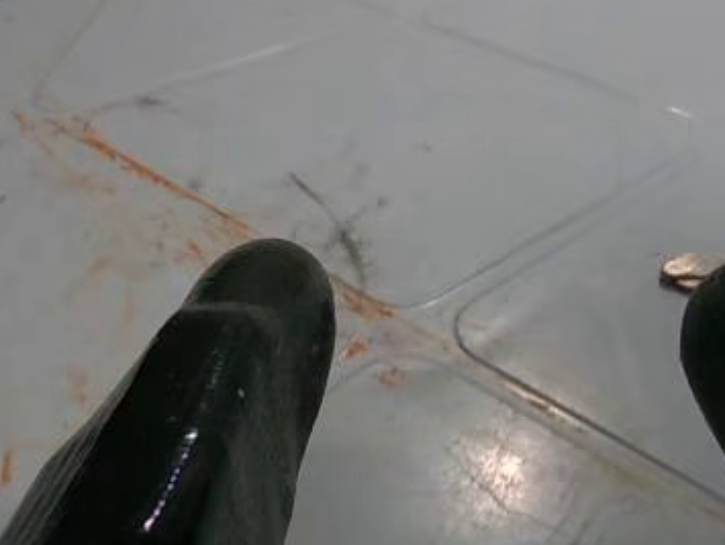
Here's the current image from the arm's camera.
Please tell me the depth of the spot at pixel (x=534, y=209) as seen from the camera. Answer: 18.8 centimeters
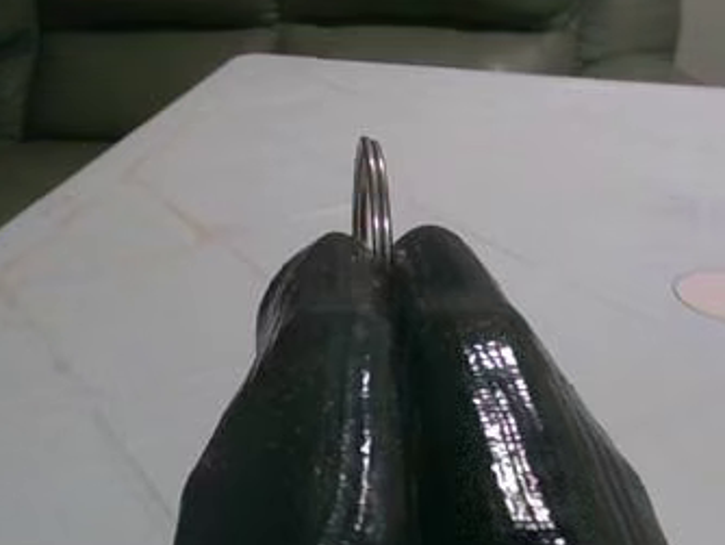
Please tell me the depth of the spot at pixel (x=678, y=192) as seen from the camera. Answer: 53.6 centimeters
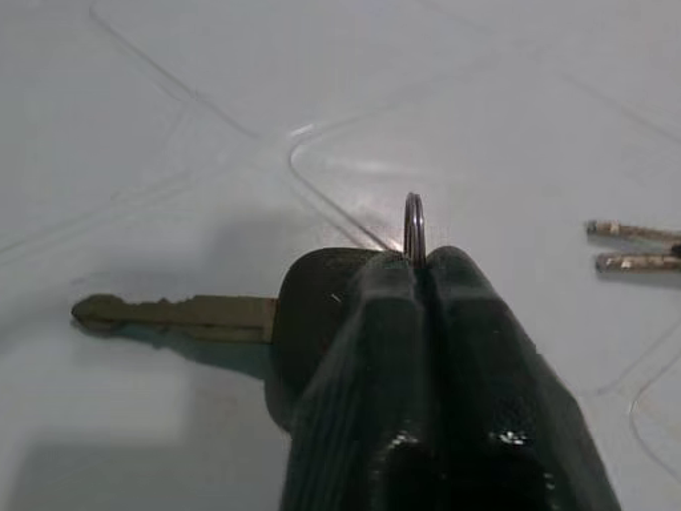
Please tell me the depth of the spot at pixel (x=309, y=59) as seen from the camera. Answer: 19.2 centimeters
